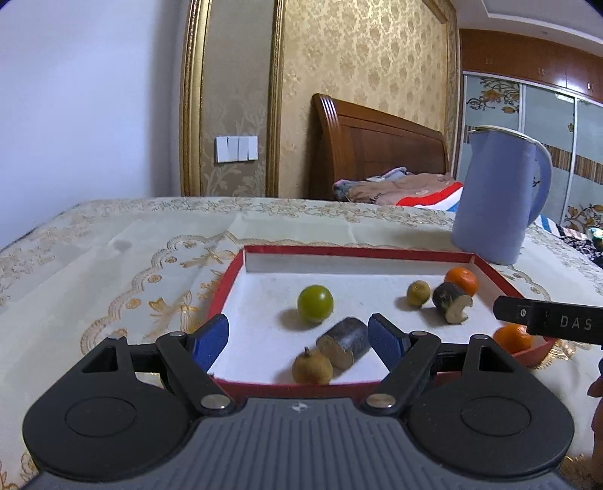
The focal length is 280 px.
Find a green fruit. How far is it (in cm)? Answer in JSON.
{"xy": [316, 304], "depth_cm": 24.1}
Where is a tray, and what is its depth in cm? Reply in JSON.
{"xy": [226, 284], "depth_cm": 26.6}
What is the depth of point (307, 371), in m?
0.180
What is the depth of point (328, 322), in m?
0.263
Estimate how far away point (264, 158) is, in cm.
106.3
